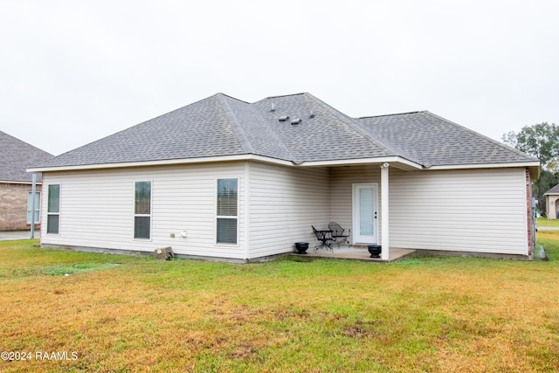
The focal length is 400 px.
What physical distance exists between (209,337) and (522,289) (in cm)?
538

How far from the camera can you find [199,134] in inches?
434

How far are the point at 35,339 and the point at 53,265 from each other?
5.81m

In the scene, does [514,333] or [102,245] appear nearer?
[514,333]

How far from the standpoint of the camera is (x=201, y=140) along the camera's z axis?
10664mm

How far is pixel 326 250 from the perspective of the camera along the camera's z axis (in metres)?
11.7

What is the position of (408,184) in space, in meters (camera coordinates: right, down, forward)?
(3.86, -0.05, 12.11)

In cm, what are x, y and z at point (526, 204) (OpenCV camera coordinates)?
(646, 48, 1060)

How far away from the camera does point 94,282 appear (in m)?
7.14

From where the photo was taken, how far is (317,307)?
5.50m

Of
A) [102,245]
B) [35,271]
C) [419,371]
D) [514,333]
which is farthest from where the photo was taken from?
[102,245]

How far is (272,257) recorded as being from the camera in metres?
10.1

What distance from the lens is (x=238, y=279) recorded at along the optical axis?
754 centimetres

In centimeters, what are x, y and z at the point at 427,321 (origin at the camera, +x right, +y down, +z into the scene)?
(178, 161, 486)

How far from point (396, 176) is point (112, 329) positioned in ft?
31.8

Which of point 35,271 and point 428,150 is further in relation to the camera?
point 428,150

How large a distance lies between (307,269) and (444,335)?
14.6 feet

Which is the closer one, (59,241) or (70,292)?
(70,292)

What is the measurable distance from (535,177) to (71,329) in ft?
49.4

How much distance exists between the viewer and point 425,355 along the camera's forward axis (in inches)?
149

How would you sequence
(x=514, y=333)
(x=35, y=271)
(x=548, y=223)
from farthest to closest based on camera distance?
(x=548, y=223)
(x=35, y=271)
(x=514, y=333)

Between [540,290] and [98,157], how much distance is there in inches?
444

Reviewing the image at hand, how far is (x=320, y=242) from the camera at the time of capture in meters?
12.2
